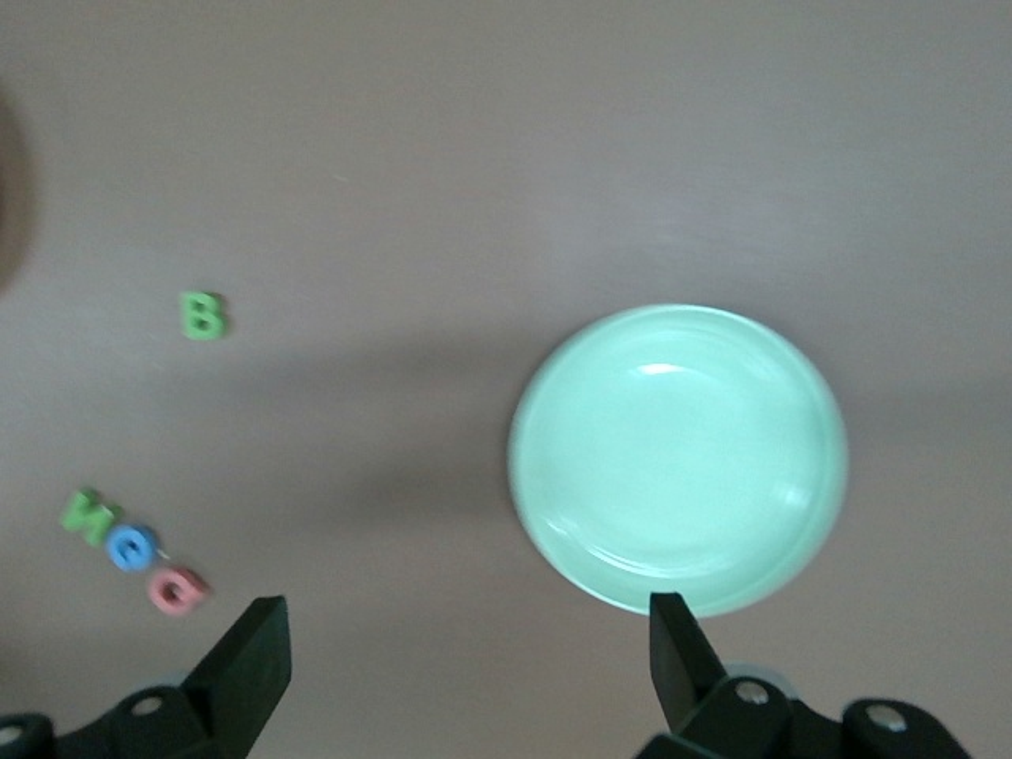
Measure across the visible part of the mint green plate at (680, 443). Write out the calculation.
Actual size ≈ 20.2 cm
Opposite edges: (509, 460), (845, 460)
Size in pixels = 845 − 509 = 336 px
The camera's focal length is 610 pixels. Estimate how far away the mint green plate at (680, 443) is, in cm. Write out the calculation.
Depth = focal length × actual size / size in pixels = 610 × 20.2 / 336 = 36.7 cm
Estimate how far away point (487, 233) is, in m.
0.390
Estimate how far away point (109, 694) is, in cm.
46.0
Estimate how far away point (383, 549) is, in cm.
42.4
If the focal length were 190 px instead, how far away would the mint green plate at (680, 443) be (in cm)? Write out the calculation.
Depth = focal length × actual size / size in pixels = 190 × 20.2 / 336 = 11.4 cm
